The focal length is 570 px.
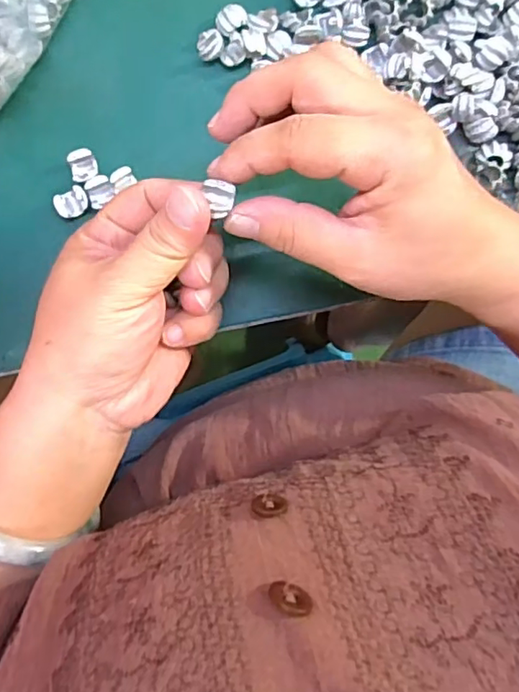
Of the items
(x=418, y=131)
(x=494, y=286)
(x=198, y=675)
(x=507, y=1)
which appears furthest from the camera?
(x=507, y=1)

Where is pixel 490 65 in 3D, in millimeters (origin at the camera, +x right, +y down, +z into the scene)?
(119, -145, 292)

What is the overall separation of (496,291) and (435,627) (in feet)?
0.393

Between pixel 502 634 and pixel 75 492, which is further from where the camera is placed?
pixel 75 492

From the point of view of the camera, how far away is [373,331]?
0.885m

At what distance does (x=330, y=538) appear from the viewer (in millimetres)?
192

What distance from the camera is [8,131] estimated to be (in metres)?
0.292

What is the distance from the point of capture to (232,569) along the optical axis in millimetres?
179

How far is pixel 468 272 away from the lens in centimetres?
21.8

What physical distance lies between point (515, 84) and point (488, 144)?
0.034 meters

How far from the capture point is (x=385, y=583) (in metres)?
0.181

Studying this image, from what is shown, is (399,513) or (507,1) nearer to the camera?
(399,513)

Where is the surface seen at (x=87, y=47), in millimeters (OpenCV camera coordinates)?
(-95, -165, 293)

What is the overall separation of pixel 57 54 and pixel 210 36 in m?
0.086

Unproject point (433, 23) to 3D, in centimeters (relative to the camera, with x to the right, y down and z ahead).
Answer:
(9.2, -17.1, 29.5)

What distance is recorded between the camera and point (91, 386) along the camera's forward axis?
0.218 metres

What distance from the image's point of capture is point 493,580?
6.87 inches

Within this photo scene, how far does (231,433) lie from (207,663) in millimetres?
141

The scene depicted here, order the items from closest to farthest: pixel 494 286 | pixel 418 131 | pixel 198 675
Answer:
pixel 198 675 < pixel 418 131 < pixel 494 286

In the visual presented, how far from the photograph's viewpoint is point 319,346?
3.143ft

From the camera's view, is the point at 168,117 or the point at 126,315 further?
the point at 168,117

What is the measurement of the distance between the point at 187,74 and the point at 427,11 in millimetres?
130

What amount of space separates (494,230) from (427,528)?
10.8 cm
